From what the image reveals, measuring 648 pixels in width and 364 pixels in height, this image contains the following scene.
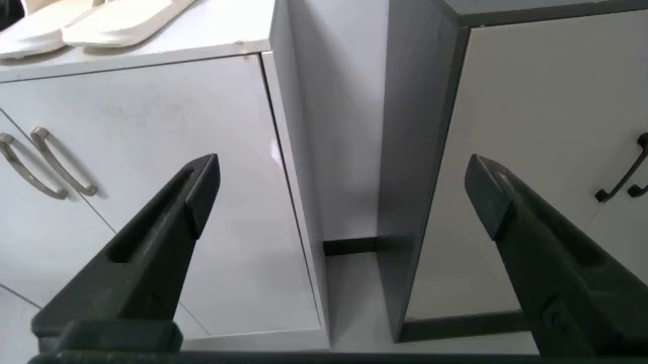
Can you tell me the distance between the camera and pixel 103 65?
328mm

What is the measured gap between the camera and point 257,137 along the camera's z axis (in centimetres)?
41.8

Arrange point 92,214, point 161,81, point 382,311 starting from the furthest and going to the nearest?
point 382,311 → point 92,214 → point 161,81

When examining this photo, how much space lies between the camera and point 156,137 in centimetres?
40.4

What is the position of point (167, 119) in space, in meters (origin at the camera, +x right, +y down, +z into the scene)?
(-0.180, -0.072, 0.386)

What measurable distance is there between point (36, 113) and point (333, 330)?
0.812m

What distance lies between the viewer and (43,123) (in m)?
0.374

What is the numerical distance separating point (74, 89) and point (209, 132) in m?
0.142

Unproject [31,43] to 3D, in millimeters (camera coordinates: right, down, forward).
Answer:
(-272, -129, 308)

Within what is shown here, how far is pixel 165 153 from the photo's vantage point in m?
0.424

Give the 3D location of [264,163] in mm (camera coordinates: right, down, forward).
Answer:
(-77, -24, 451)

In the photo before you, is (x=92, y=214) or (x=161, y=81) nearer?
(x=161, y=81)

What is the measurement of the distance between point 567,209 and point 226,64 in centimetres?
56.6

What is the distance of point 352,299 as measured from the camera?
0.949 m

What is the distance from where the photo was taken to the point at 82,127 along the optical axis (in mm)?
383

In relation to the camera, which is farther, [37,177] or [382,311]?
[382,311]

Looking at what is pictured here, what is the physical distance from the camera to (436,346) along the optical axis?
87.1 cm

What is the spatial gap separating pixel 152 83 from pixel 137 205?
22.9 centimetres

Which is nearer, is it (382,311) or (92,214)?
(92,214)

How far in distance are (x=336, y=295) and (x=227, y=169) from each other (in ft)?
2.087

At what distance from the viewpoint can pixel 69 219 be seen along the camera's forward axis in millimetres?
519

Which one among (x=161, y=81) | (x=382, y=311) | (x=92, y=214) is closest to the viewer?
(x=161, y=81)

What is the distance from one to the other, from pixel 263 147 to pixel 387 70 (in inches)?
13.66
